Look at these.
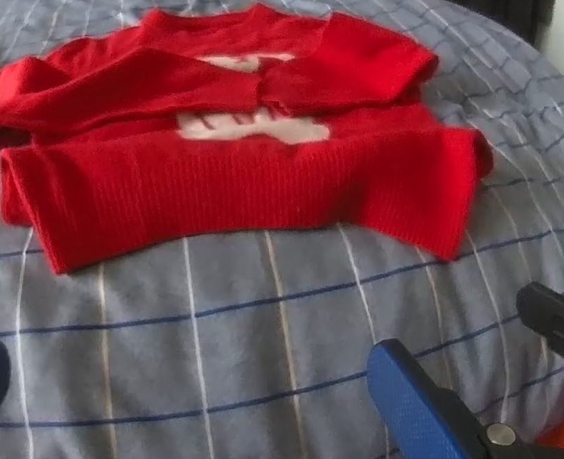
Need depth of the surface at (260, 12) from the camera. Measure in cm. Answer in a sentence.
The surface at (260, 12) sits about 48.5 cm away.
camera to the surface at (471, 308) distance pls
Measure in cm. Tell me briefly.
25.7 cm from the camera.
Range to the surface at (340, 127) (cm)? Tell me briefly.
Roughly 32.9 cm.
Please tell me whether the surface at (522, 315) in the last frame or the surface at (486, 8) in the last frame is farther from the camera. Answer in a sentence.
The surface at (486, 8) in the last frame is more distant.
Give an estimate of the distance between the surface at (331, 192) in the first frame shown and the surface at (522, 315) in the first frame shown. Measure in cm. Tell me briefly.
About 14.2 cm, straight-line.
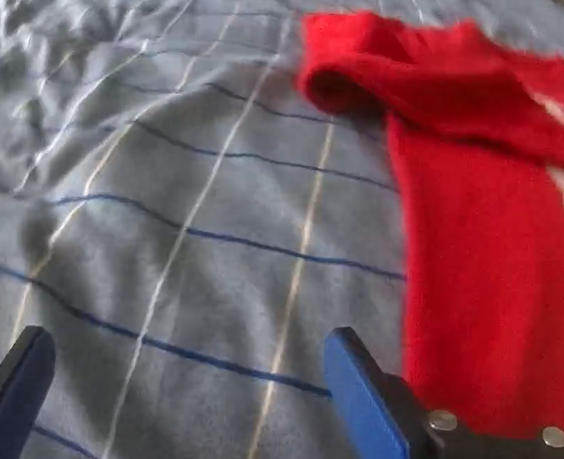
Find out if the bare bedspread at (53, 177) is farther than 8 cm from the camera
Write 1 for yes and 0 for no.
1
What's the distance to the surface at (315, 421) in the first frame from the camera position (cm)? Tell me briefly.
Estimated at 21.1 cm.
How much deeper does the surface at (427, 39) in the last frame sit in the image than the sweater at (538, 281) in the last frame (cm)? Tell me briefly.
by 19.4 cm
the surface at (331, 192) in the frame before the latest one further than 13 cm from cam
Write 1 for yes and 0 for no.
1
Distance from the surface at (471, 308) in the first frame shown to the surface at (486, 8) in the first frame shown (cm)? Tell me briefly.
183.4 cm or so.
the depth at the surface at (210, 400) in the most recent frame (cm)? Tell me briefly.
13.8 cm from the camera.
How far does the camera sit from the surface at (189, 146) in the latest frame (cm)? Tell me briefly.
Looks like 20.9 cm.
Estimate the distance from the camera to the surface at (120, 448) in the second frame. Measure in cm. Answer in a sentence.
That's 12.2 cm.
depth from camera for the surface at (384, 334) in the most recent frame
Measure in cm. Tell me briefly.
Approximately 15.4 cm.
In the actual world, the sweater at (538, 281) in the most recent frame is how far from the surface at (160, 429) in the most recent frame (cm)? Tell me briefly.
About 16.9 cm.
